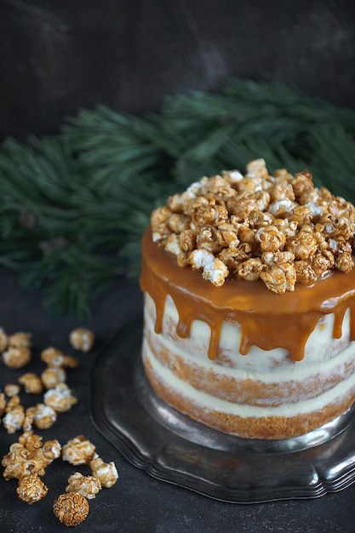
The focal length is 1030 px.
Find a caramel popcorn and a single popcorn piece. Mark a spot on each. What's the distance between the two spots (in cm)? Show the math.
Caramel popcorn: at (71, 508), depth ≈ 71.6 cm
Single popcorn piece: at (208, 266), depth ≈ 73.1 cm
Difference across the image ≈ 19.3 cm
Depth difference = 73.1 − 71.6 = 1.5 cm
Straight-line distance = √(difference across the image² + depth difference²) = √(19.3² + 1.5²) = 19.4 cm
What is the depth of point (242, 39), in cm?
103.4
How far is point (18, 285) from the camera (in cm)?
102.4
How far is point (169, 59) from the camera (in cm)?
105.5
